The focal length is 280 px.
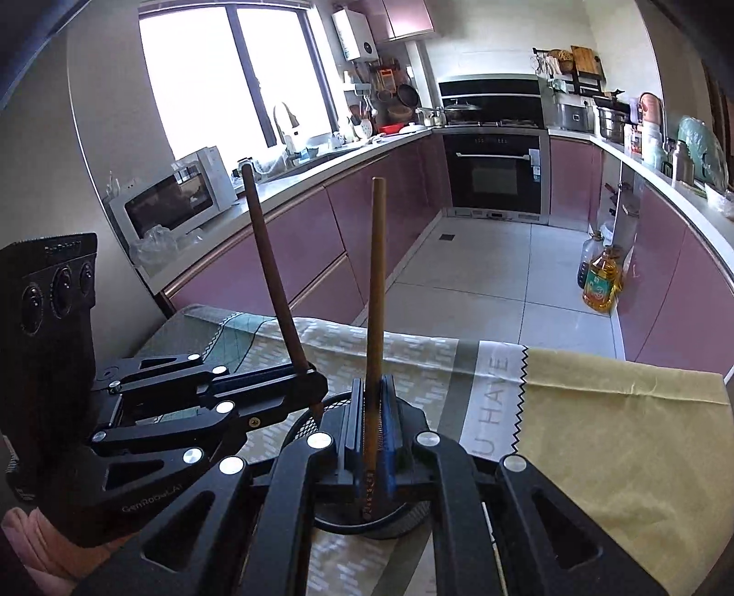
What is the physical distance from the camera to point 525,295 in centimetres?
137.5

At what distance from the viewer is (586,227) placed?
166.2 cm

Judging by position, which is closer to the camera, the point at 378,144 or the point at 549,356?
the point at 549,356

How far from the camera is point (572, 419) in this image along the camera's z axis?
192 millimetres

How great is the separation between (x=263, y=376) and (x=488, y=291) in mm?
1547

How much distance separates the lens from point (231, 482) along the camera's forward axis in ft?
0.179

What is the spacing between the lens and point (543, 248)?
65.07 inches

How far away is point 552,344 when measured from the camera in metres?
1.101

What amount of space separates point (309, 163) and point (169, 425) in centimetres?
167.1

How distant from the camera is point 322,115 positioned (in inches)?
71.88

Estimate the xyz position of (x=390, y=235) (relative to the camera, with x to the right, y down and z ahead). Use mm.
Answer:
(131, -470, 1580)

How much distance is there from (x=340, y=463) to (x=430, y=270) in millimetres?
1769

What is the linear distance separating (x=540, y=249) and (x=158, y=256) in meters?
2.074

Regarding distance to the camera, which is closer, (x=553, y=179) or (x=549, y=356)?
(x=549, y=356)

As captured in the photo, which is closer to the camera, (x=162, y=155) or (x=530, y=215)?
(x=162, y=155)

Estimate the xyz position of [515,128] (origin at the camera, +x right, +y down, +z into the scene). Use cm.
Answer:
(107.1, -136.9, 148.8)

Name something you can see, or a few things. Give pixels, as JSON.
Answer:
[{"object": "plain yellow cloth", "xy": [610, 412]}, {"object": "lighter tan chopstick", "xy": [377, 284]}]

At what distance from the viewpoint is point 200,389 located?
0.092 m
